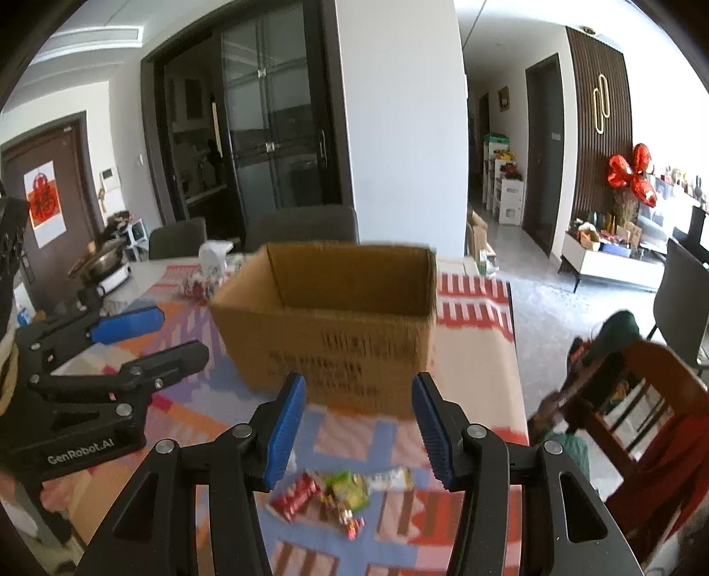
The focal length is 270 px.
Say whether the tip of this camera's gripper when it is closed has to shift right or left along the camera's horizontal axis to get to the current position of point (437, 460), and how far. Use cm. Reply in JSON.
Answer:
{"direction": "right", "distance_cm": 2.5}

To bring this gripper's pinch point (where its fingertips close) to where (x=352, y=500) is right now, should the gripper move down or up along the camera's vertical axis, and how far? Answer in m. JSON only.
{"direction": "down", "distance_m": 0.144}

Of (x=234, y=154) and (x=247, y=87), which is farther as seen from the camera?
(x=234, y=154)

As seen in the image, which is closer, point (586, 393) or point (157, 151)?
point (586, 393)

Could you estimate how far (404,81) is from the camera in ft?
3.131

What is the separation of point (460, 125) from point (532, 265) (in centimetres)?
158.7

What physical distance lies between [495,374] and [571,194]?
2.299 m

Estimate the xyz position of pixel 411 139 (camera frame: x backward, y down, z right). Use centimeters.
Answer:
(-112.4, -79.4, 25.6)

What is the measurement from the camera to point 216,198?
2211mm

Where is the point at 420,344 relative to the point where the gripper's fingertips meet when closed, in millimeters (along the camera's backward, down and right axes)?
(-86, -5, 49)

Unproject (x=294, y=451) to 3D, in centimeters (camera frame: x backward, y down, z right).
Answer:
(-26.6, 16.1, -7.0)

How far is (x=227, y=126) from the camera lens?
129.7 centimetres

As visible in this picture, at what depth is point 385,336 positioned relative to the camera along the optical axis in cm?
21.8

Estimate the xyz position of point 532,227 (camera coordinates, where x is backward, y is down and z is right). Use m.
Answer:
(-2.684, -0.918, 2.074)

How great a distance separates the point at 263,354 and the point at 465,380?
250 mm

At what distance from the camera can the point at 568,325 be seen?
1395mm

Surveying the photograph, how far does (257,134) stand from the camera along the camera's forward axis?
1.322 meters

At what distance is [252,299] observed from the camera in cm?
34.0

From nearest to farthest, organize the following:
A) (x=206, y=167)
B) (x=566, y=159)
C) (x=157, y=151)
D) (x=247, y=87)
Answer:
1. (x=247, y=87)
2. (x=157, y=151)
3. (x=566, y=159)
4. (x=206, y=167)

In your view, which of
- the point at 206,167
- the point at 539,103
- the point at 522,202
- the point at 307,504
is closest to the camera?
the point at 307,504

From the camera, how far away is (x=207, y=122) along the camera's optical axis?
2163mm

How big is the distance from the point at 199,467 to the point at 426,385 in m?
0.087

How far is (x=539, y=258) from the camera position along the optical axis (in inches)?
86.93

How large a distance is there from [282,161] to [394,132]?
68.7 centimetres

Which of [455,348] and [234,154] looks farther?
[234,154]

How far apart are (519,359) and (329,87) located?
5.625 ft

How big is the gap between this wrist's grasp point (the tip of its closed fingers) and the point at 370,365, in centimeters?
11.6
